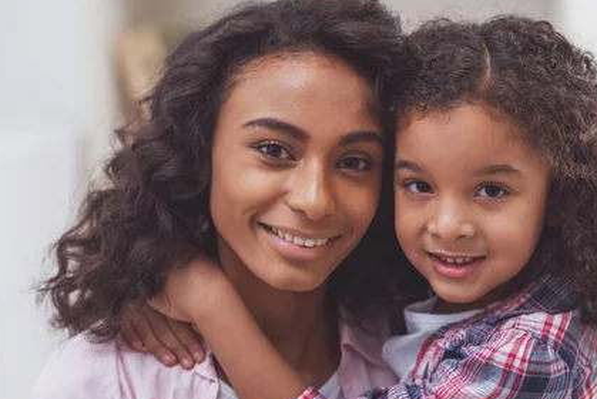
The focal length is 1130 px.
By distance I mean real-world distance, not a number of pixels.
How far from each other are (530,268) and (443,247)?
136 mm

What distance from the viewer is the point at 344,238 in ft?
3.99

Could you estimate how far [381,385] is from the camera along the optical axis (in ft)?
4.37

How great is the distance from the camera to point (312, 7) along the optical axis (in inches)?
47.9

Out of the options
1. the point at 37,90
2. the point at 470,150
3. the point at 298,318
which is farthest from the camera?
the point at 37,90

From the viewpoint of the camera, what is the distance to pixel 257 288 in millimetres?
1319

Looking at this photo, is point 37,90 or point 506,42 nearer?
point 506,42

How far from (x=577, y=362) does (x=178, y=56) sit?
0.55 m

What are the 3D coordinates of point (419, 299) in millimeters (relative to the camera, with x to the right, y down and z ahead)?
(147, 122, 1364)

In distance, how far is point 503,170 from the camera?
114 centimetres

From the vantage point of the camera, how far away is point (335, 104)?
1.17 metres

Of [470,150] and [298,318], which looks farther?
[298,318]

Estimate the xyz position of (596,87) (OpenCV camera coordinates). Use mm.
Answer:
(319, -120, 1203)

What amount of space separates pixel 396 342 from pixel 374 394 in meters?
0.10

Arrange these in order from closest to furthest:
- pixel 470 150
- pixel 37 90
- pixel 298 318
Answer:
pixel 470 150 → pixel 298 318 → pixel 37 90

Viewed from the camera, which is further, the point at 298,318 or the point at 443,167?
the point at 298,318

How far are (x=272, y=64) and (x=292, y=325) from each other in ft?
1.10

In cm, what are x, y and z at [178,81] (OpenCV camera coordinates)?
(-13, -13, 125)

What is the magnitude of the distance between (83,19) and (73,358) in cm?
199

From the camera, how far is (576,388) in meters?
1.16

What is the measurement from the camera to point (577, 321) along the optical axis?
3.92ft

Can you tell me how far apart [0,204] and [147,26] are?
100 centimetres

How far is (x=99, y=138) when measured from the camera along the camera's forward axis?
3145 mm
